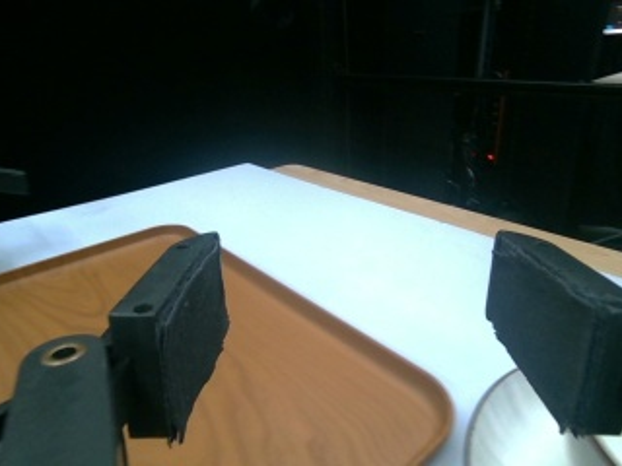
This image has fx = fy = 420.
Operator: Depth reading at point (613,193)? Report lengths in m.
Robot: 1.63 m
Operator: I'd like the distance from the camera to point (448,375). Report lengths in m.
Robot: 0.27 m
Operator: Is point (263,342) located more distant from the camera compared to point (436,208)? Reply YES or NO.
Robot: NO
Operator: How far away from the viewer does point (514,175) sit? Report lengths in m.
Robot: 1.85 m
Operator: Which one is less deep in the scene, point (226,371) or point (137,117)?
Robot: point (226,371)
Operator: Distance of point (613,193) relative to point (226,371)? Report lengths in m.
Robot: 1.85 m
